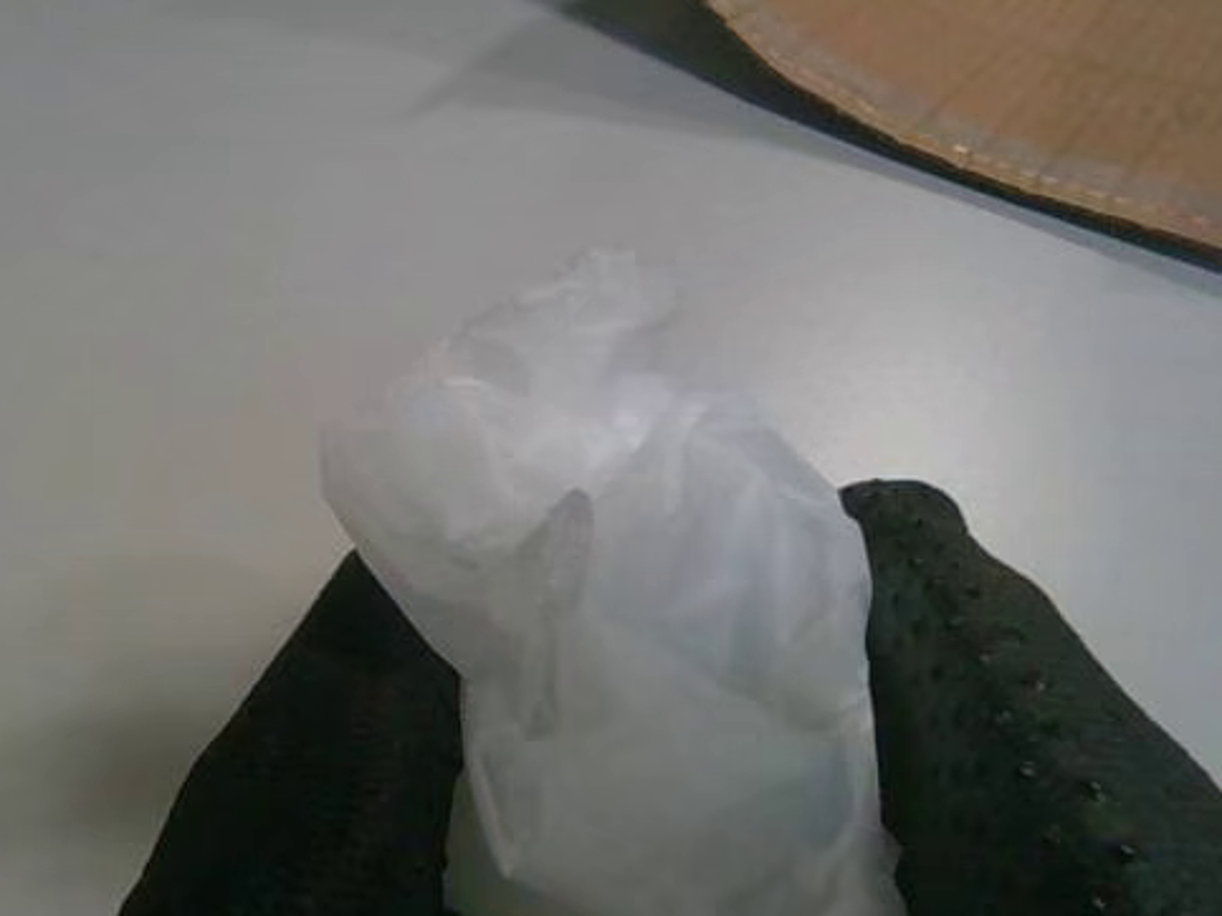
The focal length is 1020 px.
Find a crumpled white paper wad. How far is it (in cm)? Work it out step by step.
Pixel: (618, 661)
Opposite edges: (463, 756), (864, 629)
Size in pixels = sqrt((864 - 463)^2 + (756 - 629)^2) = 421 px
Physical size ≈ 2.9 cm
Distance from the camera = focal length * physical size / size in pixels = 1020 * 2.9 / 421 = 7.0 cm
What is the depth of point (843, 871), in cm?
6.6
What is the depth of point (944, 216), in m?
0.179
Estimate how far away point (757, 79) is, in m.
0.211
